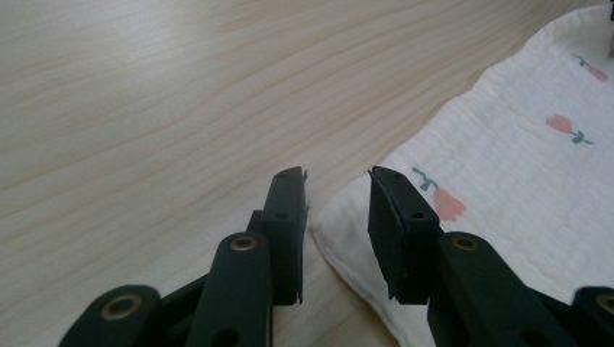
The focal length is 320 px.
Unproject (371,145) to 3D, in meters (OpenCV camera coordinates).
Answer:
(0.030, -0.013, 0.149)

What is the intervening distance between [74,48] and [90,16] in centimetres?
2.3

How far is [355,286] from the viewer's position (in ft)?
0.360

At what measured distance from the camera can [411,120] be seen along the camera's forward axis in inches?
6.43

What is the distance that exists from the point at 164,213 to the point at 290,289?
61 mm

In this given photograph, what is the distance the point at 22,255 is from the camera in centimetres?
9.6

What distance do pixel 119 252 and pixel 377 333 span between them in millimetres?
91

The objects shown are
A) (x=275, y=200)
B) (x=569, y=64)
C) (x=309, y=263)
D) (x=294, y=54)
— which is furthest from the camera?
(x=569, y=64)

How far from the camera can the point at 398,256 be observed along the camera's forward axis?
0.069 meters

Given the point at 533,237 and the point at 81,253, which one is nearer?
the point at 81,253

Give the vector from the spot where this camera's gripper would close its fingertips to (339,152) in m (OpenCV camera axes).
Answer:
(0.005, -0.017, 0.029)

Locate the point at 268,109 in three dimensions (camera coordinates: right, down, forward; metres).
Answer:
(-0.018, -0.030, 0.146)

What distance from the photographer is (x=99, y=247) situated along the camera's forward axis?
0.102 m

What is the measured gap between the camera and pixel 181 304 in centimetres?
6.3

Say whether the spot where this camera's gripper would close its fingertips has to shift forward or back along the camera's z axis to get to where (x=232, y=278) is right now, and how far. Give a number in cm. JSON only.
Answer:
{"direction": "back", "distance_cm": 5.4}

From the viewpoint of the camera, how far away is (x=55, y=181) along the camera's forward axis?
10.9cm

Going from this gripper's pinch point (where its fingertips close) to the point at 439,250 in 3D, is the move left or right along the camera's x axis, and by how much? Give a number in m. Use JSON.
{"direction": "right", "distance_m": 0.018}

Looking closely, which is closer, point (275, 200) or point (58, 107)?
point (275, 200)

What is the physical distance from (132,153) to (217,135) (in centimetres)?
3.3

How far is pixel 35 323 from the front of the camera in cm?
8.9

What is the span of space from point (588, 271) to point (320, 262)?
0.124 m

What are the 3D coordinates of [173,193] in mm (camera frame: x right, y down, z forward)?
(-50, 7, 116)

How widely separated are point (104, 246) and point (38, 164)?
0.041 meters

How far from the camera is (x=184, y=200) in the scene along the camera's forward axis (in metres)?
0.116

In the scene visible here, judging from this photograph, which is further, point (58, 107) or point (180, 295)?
point (58, 107)

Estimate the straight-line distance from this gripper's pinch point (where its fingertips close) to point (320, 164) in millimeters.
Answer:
27

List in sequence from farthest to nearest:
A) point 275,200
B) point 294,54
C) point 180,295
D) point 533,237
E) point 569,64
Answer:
point 569,64 > point 294,54 > point 533,237 > point 275,200 > point 180,295
